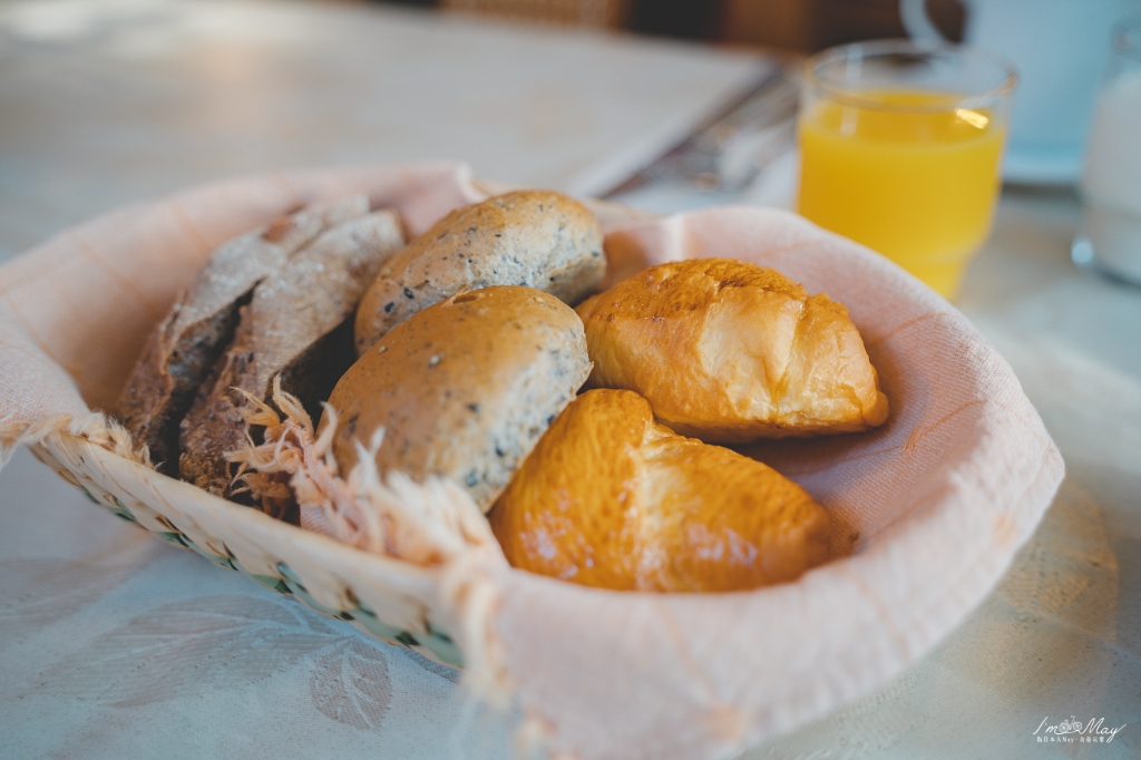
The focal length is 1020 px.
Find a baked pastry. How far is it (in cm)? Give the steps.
Position in the image: (652, 507)
Endpoints: (508, 486), (829, 536)
Size in the image = sqrt((829 - 508)^2 + (536 - 486)^2) = 325 px
Physical size ≈ 8.0 cm
Distance from the camera = focal length * physical size / size in the image = 1020 * 8.0 / 325 = 25.1 cm
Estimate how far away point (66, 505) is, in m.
0.331
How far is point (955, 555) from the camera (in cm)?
22.4
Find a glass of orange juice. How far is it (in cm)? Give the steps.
Position in the image: (905, 149)
Endpoints: (875, 42), (944, 295)
Size in the image = sqrt((944 - 875)^2 + (295 - 42)^2) = 262 px
Physical size ≈ 10.3 cm
Distance from the camera = focal length * physical size / size in the image = 1020 * 10.3 / 262 = 40.1 cm
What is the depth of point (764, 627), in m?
0.213
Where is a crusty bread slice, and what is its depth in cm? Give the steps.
Position in the image: (286, 341)
Endpoints: (184, 478), (384, 211)
Size in the image = sqrt((384 - 184)^2 + (478 - 211)^2) = 334 px
Physical size ≈ 10.2 cm
Distance from the camera = focal length * physical size / size in the image = 1020 * 10.2 / 334 = 31.1 cm
